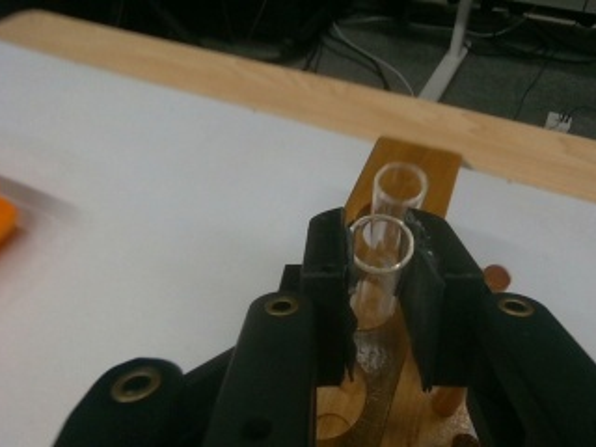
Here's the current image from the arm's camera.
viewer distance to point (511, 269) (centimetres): 22
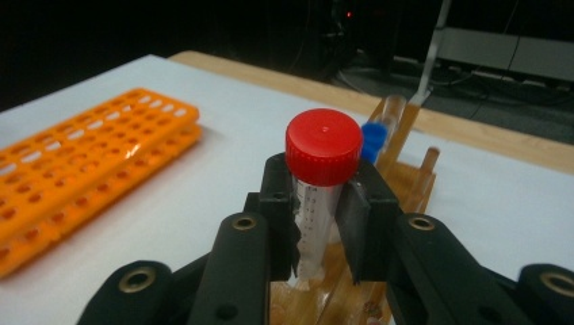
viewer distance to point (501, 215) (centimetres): 28
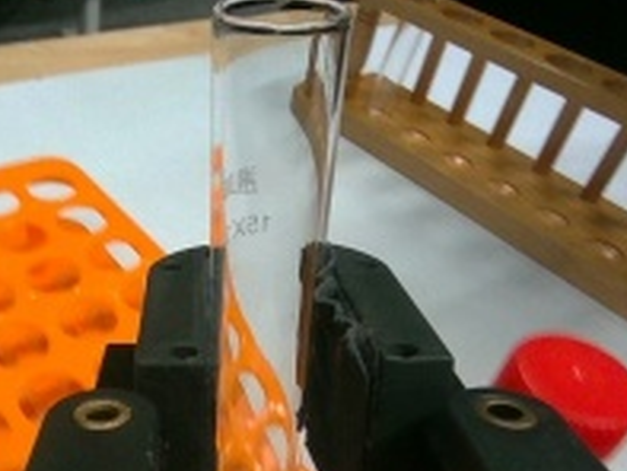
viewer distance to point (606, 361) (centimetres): 12
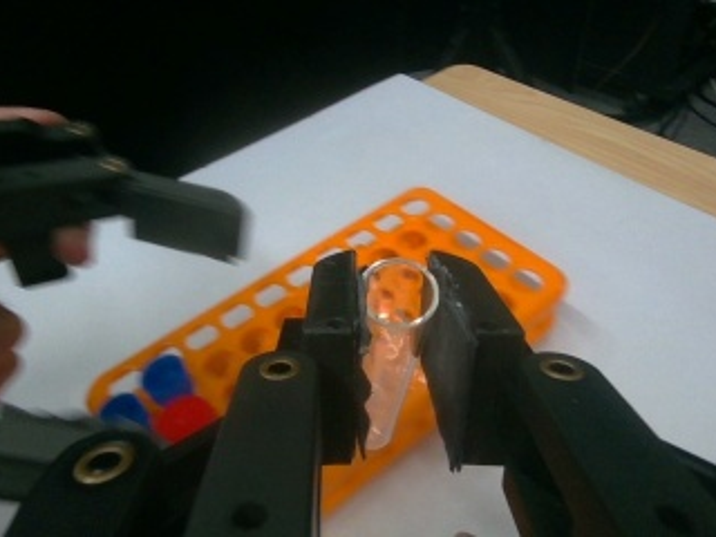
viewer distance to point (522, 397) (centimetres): 7
